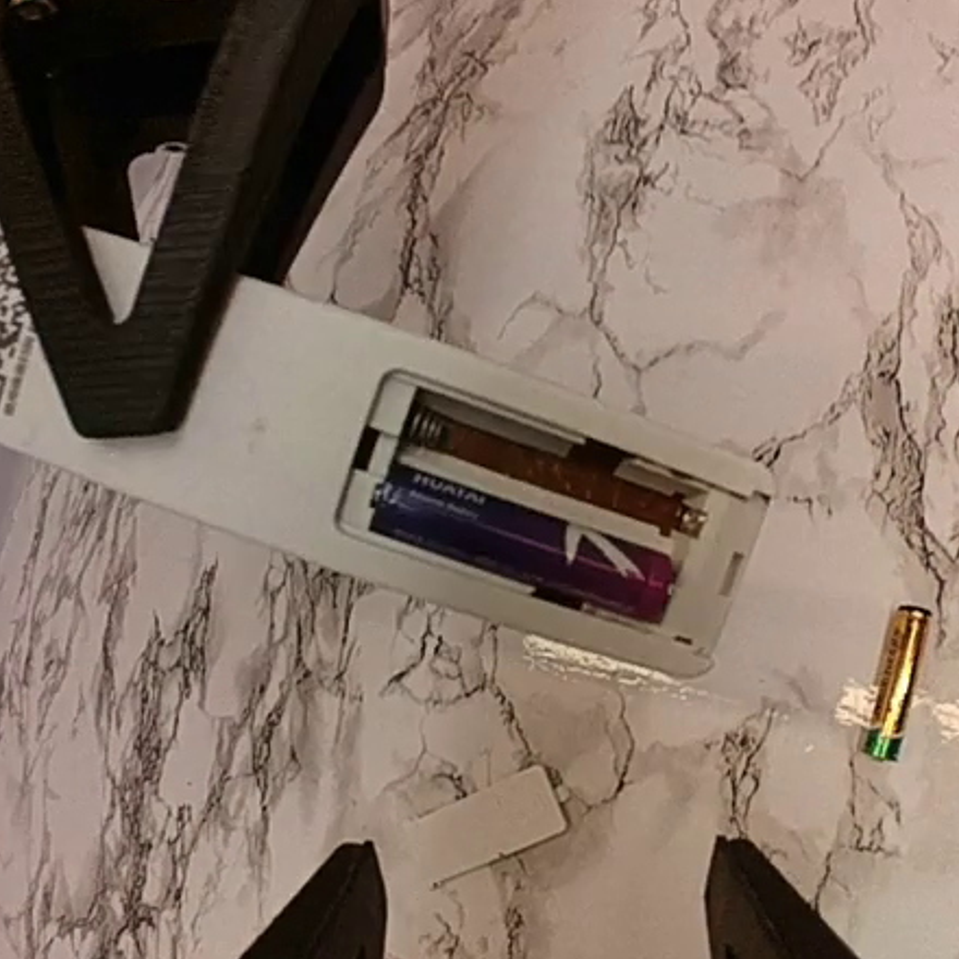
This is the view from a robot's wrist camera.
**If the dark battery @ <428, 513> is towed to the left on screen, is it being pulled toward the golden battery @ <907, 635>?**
No

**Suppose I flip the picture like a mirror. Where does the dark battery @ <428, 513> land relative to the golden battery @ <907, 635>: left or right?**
Right

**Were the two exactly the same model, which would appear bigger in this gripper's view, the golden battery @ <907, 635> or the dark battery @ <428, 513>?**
The dark battery

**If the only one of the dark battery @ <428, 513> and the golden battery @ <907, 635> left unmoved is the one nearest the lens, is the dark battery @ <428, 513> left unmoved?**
Yes

